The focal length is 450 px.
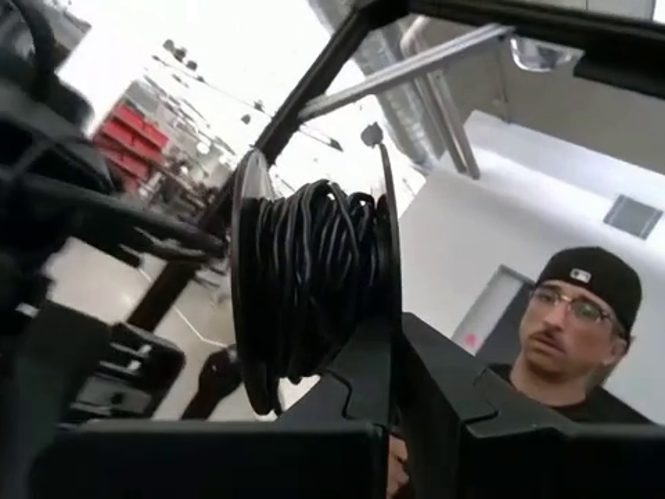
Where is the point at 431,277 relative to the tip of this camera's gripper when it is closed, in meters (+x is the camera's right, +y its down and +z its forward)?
(0.774, 0.206, 3.440)

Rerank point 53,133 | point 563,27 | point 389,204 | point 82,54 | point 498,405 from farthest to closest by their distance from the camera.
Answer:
point 82,54, point 563,27, point 53,133, point 389,204, point 498,405

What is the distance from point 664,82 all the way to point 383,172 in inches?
19.28

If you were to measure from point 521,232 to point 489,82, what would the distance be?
115.4 cm

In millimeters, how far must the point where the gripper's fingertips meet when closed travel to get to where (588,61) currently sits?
518

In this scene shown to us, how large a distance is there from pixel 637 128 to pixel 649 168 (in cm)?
39.1

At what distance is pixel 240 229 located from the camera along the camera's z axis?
0.104 meters

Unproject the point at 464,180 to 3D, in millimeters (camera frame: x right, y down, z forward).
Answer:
(1087, -563, 3664)

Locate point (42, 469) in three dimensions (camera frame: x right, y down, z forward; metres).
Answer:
(-0.024, 0.018, 0.036)

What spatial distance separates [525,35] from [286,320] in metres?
0.557

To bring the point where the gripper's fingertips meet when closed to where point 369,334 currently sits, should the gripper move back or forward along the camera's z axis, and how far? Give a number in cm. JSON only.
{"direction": "back", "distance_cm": 2.0}

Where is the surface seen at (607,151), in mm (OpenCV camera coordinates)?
(1977, -702, 3154)

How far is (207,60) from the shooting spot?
4361mm

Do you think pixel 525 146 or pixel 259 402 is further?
pixel 525 146

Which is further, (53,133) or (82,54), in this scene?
(82,54)

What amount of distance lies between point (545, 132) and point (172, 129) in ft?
11.250

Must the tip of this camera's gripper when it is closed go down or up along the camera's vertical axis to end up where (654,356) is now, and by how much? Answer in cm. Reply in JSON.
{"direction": "down", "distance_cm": 64.8}

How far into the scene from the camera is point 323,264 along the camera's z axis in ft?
0.329

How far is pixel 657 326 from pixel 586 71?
295.0cm

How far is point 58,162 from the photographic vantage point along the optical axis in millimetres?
163

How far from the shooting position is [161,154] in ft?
14.921

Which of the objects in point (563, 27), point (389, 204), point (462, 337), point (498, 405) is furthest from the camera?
point (462, 337)

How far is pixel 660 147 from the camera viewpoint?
2.801 meters

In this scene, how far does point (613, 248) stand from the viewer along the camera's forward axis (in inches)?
118.32

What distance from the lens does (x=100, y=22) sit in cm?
430.8

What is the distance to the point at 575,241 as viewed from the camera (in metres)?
3.142

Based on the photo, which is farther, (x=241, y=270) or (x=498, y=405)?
(x=241, y=270)
